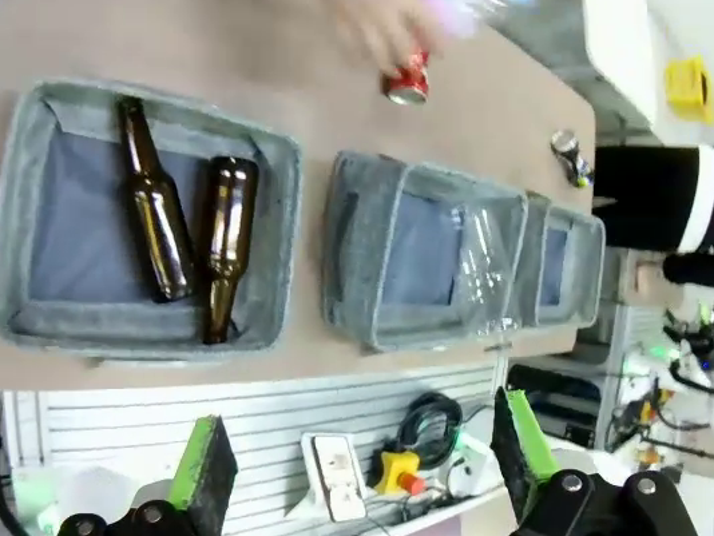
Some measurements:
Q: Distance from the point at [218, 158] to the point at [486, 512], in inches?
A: That's roughly 40.9 in.
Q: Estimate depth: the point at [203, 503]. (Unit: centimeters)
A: It's about 10.3 cm away.
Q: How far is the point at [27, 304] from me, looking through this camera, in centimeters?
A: I'd say 37.8 cm.
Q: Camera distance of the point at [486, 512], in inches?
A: It's about 42.0 in away.
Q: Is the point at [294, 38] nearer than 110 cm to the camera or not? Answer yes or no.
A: Yes
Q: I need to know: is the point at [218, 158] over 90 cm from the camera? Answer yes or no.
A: No
